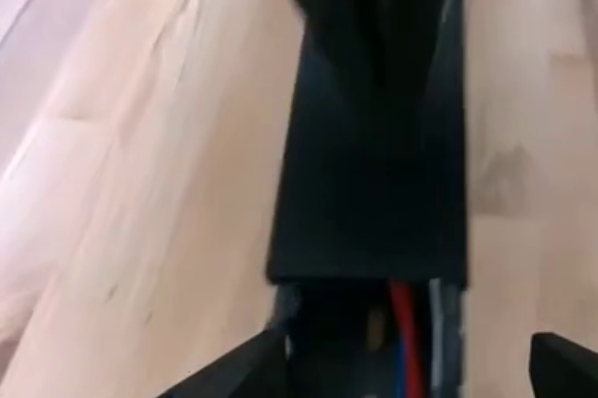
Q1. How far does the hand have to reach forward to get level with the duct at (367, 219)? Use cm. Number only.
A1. 3.2

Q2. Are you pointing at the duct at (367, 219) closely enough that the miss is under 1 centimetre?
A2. nope

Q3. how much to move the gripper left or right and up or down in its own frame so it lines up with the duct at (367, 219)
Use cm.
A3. left by 1.1, up by 2.3

